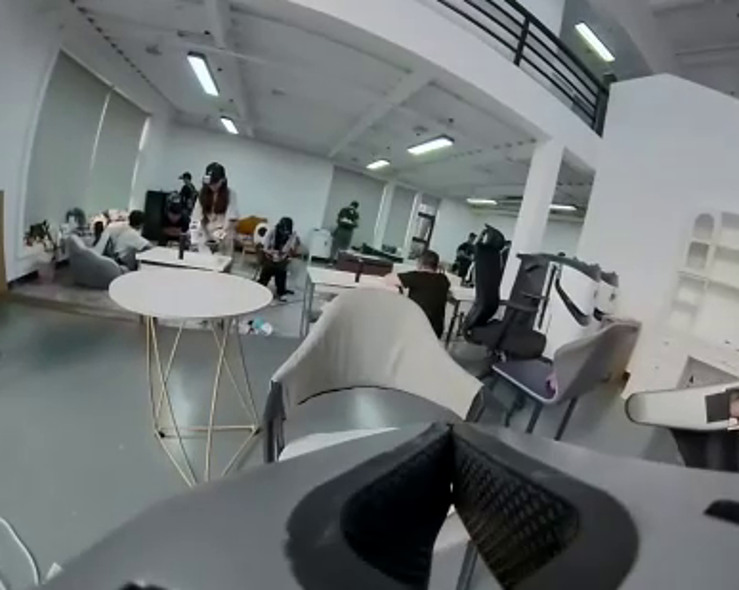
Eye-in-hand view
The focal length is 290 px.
How do pixel column 201, row 361 and pixel column 461, row 186 compare, which is closer to the camera?
A: pixel column 461, row 186
B: pixel column 201, row 361
-> B
Is pixel column 193, row 151 nearer to the camera than pixel column 289, row 54, or the other way round?
A: pixel column 193, row 151
B: pixel column 289, row 54
-> B
How far apart, point to point, are pixel column 193, row 151 and pixel column 201, row 361?
A: 16.6 feet
B: 8.0 feet
-> A
How far into the scene is pixel column 665, row 75, counting from the camera?
A: 5.4 feet
B: 2.2 feet
C: 1.4 feet
D: 3.4 feet
-> A
What is the true 3D distance from pixel column 274, row 346 to pixel column 461, row 186?
A: 29.7 feet
B: 141.4 feet
C: 64.8 feet
D: 13.6 feet
-> D
